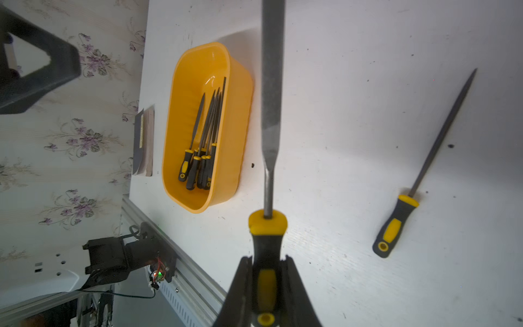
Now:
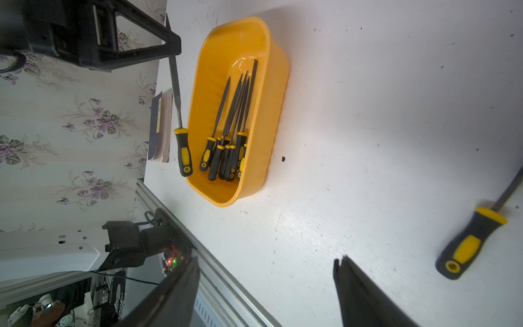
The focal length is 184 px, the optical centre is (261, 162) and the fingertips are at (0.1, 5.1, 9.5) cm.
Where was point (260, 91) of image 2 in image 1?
[223, 107]
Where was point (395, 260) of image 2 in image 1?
[345, 248]
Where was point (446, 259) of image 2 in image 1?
[378, 241]
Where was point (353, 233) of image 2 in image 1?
[312, 227]
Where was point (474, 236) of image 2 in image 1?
[397, 219]
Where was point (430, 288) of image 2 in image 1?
[372, 269]
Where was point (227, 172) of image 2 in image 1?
[204, 181]
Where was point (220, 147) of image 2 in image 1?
[197, 158]
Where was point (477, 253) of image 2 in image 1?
[400, 232]
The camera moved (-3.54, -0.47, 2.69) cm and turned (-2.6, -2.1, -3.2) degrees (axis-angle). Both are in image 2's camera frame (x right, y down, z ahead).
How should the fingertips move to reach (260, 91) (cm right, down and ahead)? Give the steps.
In image 1: (223, 107)
Lens distortion: small
Without the rotation = (223, 107) rotated by (2.6, 2.1, 3.2) degrees = (233, 96)
Parallax in x = 233 - 260 = -27 px
Pixels from centre = 233 - 261 = -28 px
Depth = (focal length * move right - pixels from centre * move ahead) / parallax = (184 * (-3.54) - (-28) * 2.69) / (-27) = (-651.36 - (-75.32)) / (-27) = -576.04 / (-27) = 21.3 cm
Right of the camera ≈ -0.1 cm
Down from the camera ≈ -7.6 cm
Offset = (right, down, depth) - fingertips = (-0.1, -7.6, 21.3) - (0.1, 5.1, 9.5) = (-0.2, -12.7, 11.8) cm
Is that point where the fingertips would close? no
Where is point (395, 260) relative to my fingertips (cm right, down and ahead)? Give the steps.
In image 1: (345, 248)
Lens distortion: small
Without the rotation = (345, 248) rotated by (2.6, 2.1, 3.2) degrees = (347, 244)
Parallax in x = 347 - 395 = -48 px
Pixels from centre = 347 - 261 = 86 px
Depth = (focal length * move right - pixels from centre * move ahead) / parallax = (184 * (-3.54) - 86 * 2.69) / (-48) = (-651.36 - 231.34) / (-48) = -882.7 / (-48) = 18.4 cm
Right of the camera ≈ 13.4 cm
Down from the camera ≈ 9.2 cm
Offset = (right, down, depth) - fingertips = (13.4, 9.2, 18.4) - (0.1, 5.1, 9.5) = (13.3, 4.1, 8.9) cm
Is that point where the fingertips would close? no
